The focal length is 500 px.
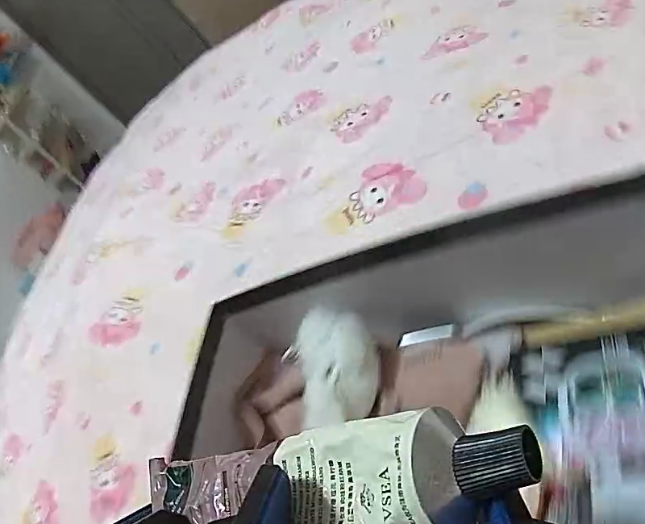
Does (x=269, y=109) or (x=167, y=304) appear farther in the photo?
(x=269, y=109)

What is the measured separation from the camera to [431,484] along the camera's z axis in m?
0.10

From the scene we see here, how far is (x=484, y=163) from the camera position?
0.42 metres

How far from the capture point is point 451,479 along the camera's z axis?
0.10m

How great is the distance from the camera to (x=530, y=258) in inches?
10.32

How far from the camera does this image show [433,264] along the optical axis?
0.28m

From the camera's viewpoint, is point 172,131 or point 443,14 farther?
point 172,131

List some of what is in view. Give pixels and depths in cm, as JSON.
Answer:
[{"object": "white tube", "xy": [365, 491], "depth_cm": 10.4}]

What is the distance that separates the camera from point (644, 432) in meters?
0.18

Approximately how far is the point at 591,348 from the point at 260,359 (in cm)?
23.4

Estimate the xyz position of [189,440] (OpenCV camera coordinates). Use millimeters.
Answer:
(-85, 107, 287)

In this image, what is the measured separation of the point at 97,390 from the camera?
55.0 centimetres

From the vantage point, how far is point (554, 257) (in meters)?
0.26

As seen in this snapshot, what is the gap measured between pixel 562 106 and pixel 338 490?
1.374ft

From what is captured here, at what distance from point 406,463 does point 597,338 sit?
0.587 ft

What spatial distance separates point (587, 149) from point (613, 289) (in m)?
0.15

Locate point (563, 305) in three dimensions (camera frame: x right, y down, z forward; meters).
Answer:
(0.147, 0.024, 0.281)

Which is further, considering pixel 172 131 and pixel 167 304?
pixel 172 131
